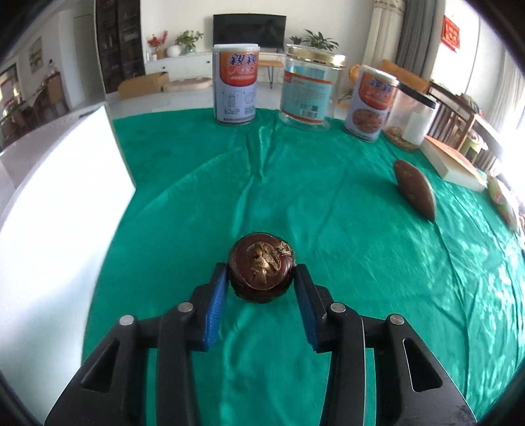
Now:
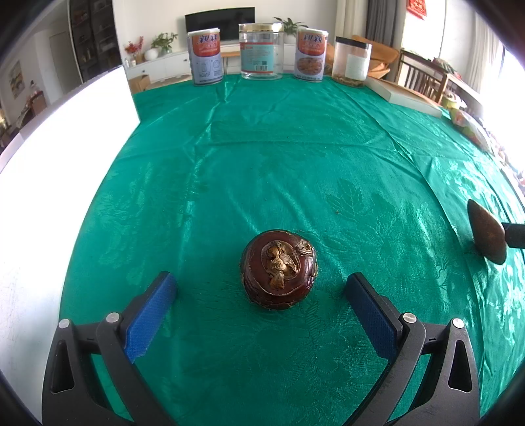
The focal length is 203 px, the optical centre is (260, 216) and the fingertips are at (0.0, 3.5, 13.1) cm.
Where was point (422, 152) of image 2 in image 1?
[472, 278]
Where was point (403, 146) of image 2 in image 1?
[458, 273]
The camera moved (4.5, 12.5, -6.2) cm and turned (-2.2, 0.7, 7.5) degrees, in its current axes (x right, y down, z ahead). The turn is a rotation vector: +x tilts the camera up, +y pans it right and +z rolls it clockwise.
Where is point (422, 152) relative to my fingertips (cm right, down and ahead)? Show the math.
Same point in image 1: (472, 278)
Lens distortion: too large to triangulate
Depth ≈ 20.3 cm
Right of the camera ≈ 22.4 cm
Down from the camera ≈ -8.9 cm
Offset = (right, down, depth) - fingertips = (22.4, -8.9, 20.3) - (0.0, 3.5, 13.1) = (22.4, -12.4, 7.2) cm
Would the fingertips close on that exact spot? no
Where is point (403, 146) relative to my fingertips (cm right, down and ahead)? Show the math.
Same point in image 1: (458, 273)
Lens distortion: too large to triangulate
Depth ≈ 20.7 cm
Right of the camera ≈ 18.9 cm
Down from the camera ≈ -9.4 cm
Offset = (right, down, depth) - fingertips = (18.9, -9.4, 20.7) - (0.0, 3.5, 13.1) = (18.9, -12.9, 7.6) cm
Would the fingertips close on that exact spot? no
